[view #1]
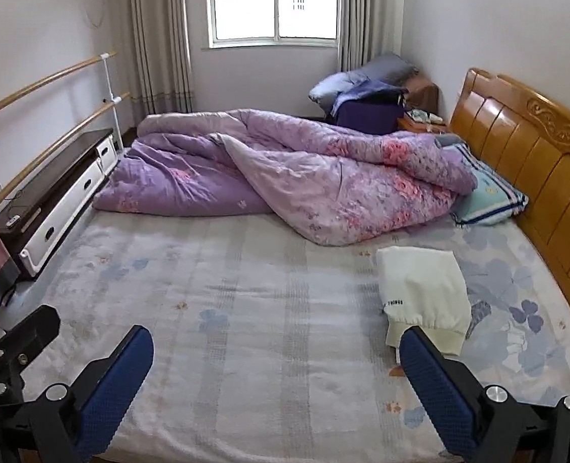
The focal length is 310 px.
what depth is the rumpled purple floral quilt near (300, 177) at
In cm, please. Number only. 113.6
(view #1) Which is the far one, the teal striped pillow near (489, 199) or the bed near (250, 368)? teal striped pillow
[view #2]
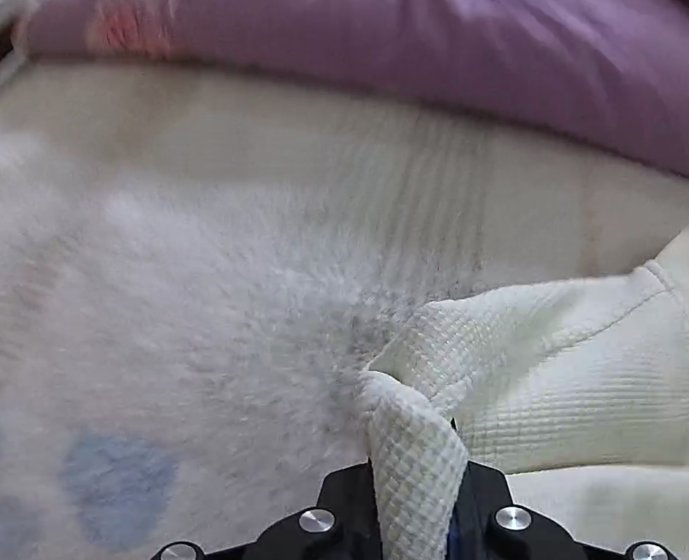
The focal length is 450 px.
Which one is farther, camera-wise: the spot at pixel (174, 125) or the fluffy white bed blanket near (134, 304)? spot at pixel (174, 125)
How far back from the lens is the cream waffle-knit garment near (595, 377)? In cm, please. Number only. 13.7
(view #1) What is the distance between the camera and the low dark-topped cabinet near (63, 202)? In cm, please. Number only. 179.1
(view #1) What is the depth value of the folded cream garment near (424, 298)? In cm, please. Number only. 69.1
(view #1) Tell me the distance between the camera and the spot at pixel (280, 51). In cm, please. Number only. 297.4
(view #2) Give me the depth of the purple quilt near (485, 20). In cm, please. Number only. 23.4
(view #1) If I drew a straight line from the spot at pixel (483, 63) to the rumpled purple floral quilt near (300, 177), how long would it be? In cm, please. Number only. 164.3
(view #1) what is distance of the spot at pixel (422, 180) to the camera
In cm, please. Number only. 109.9
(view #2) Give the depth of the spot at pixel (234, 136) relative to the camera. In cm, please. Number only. 24.7
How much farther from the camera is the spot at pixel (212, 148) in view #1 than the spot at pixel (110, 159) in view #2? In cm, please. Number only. 109.3
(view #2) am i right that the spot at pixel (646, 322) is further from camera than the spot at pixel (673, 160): No
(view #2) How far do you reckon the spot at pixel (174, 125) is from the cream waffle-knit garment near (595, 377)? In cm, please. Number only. 26.5
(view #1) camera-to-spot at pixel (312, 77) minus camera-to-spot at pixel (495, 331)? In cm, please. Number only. 237.4
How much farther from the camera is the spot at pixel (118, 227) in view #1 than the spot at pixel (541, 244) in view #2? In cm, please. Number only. 88.8
